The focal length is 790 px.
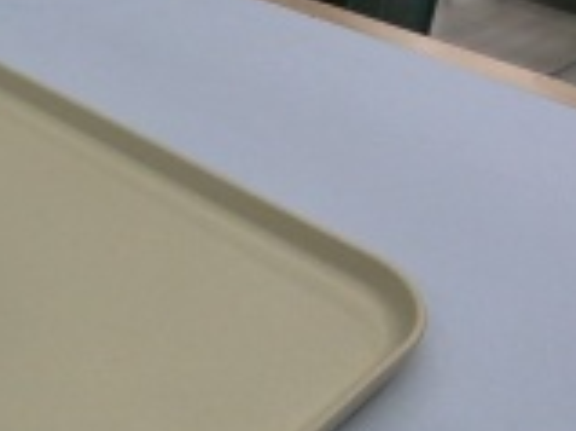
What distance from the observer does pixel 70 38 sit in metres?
0.45

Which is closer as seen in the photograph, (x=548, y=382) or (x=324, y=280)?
(x=548, y=382)

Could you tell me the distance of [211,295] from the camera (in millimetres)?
255

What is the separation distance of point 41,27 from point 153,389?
308 mm

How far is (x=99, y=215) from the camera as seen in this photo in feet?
0.94

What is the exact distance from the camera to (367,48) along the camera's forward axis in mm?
495

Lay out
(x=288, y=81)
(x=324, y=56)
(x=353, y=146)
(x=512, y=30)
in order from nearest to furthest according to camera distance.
(x=353, y=146) < (x=288, y=81) < (x=324, y=56) < (x=512, y=30)

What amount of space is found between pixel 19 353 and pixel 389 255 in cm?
13.8

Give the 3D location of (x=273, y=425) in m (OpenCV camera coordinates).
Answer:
(-0.004, 0.057, 0.209)

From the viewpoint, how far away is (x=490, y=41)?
9.076 ft

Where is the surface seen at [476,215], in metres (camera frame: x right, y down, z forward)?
(0.077, 0.000, 0.331)

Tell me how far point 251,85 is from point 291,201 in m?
0.12

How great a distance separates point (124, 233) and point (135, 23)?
24.0 centimetres

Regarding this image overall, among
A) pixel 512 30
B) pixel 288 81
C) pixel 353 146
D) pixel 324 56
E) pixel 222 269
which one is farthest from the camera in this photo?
pixel 512 30

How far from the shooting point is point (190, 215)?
0.966ft

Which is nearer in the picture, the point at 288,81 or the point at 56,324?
the point at 56,324

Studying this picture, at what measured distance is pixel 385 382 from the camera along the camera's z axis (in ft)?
0.77

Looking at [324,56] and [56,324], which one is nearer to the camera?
[56,324]

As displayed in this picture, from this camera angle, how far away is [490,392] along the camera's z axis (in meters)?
0.24

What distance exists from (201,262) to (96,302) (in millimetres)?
42

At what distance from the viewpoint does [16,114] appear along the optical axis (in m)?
0.34

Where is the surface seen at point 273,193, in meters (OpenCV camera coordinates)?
(-0.006, -0.008, 0.322)

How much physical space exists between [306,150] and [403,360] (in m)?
0.15
